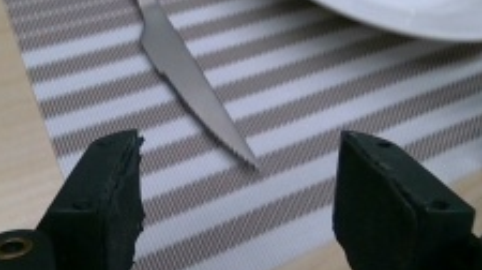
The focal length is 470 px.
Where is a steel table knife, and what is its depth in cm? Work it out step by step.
Location: (176, 50)
Opposite edges: (141, 47), (172, 27)
Size in pixels = sqrt((172 - 141)**2 + (47 - 27)**2) = 37 px
Actual size ~ 2.1 cm
Distance from the camera = focal length * actual size / size in pixels = 470 * 2.1 / 37 = 26.7 cm
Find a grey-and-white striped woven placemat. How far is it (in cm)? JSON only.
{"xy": [262, 187], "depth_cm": 21.0}
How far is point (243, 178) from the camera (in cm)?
21.1
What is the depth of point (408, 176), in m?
0.08
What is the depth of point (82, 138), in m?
0.21
